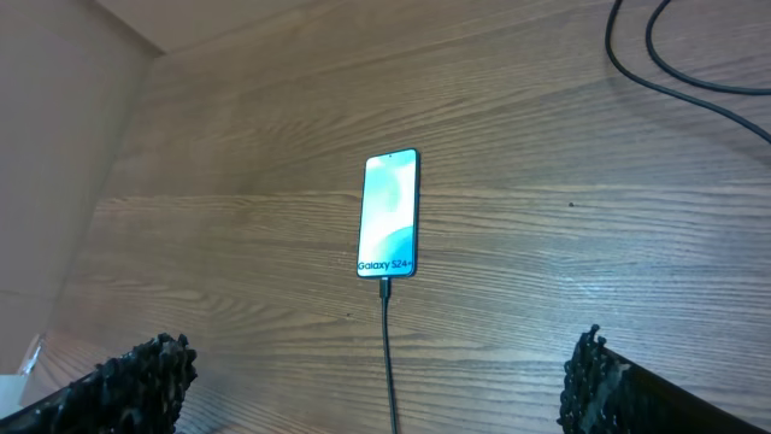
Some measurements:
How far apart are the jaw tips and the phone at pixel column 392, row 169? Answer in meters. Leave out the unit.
0.41

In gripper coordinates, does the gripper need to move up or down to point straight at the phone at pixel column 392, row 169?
down

